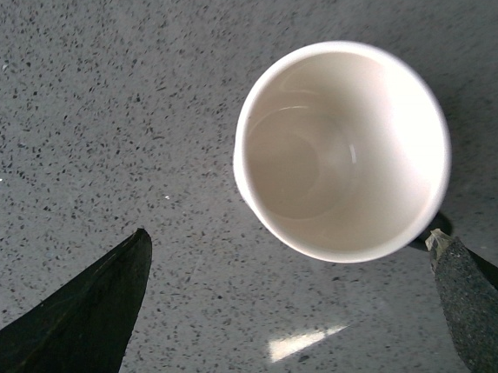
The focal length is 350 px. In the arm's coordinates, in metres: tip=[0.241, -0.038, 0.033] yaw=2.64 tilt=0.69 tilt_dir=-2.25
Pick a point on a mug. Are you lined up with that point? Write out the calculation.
Mug: at (341, 157)
Where the gripper would land if it went straight down: (240, 232)
Offset right in the picture: about 0.065 m
Offset up in the picture: about 0.050 m
Picture right, in the arm's axes = (cos(yaw), sin(yaw)) = (cos(2.64), sin(2.64)) = (-0.877, 0.481)
Picture up, in the arm's axes = (-sin(yaw), cos(yaw)) = (-0.481, -0.877)
Move = offset right * picture right + offset up * picture up = 0.065 * (-0.877, 0.481) + 0.050 * (-0.481, -0.877) = (-0.081, -0.013) m
Goal = tip + move = (0.241, -0.038) + (-0.081, -0.013) = (0.160, -0.051) m
Distance to move = sqrt((-0.081)^2 + (-0.013)^2) = 0.082 m
Lined up (within 0.02 m)? 0.082 >= 0.02, so no
